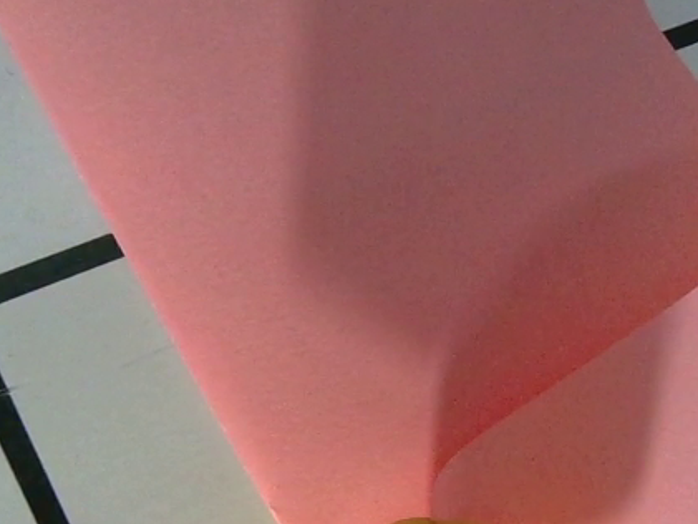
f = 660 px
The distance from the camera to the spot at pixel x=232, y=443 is 10.1 cm.
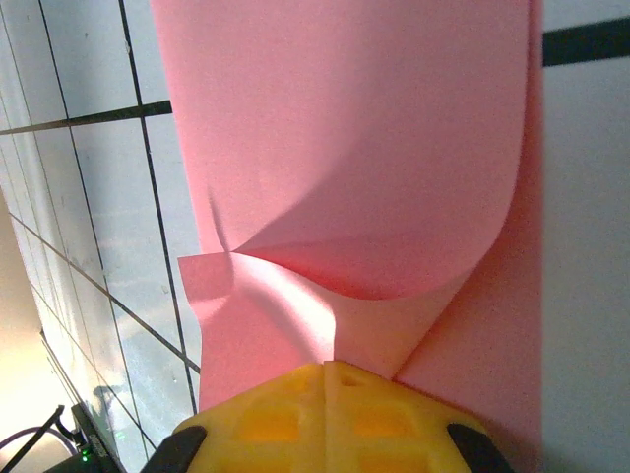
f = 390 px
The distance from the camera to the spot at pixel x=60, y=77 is 19.5 cm.
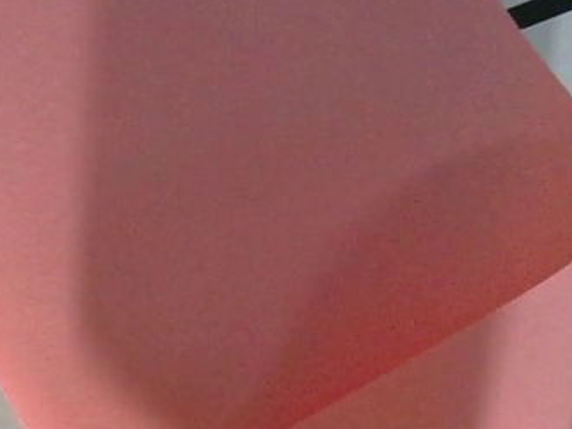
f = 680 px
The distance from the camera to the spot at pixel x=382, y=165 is 11.0 cm.
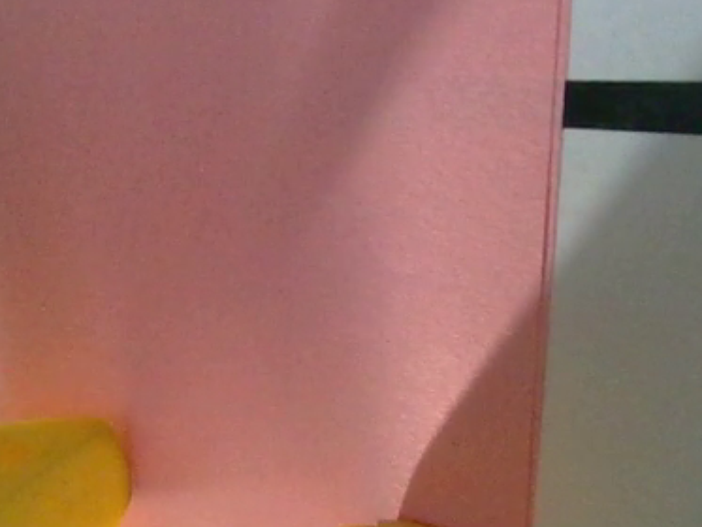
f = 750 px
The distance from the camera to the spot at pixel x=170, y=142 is 9.3 cm.
